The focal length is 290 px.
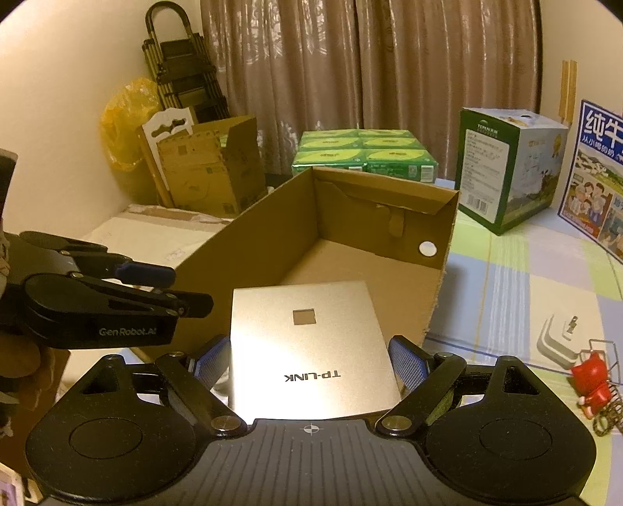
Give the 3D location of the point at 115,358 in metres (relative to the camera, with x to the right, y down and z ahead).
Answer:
(-0.064, 0.029, 0.076)

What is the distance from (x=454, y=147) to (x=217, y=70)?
5.051ft

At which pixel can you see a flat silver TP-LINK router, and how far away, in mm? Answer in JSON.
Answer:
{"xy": [307, 342], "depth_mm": 138}

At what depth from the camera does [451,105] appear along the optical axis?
3.601ft

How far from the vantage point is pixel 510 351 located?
10.98 inches

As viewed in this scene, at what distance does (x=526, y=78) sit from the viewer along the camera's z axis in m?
0.833

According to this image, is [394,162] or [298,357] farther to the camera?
[394,162]

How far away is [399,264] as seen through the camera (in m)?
0.412

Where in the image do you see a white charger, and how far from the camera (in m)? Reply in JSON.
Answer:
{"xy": [557, 342], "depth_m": 0.245}

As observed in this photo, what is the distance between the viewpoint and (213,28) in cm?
132.4

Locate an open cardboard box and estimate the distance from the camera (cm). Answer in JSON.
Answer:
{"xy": [370, 218], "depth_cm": 40.0}

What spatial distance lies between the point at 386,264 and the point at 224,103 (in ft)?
5.864

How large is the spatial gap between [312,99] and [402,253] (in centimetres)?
135.4

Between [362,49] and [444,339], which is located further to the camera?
[362,49]

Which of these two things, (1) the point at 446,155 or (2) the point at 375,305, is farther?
(1) the point at 446,155

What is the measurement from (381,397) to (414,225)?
29.8cm

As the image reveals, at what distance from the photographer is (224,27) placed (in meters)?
1.290

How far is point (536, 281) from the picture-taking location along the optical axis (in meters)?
0.354

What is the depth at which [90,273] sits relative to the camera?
0.168 metres

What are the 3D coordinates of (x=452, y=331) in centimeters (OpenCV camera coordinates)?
(16.9, 7.6, 31.6)
